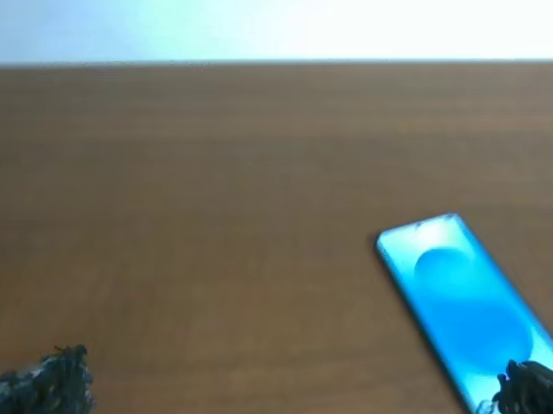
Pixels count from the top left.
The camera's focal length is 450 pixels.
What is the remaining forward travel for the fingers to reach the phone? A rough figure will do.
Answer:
169 mm.
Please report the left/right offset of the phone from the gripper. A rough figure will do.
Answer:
Right by 122 mm.
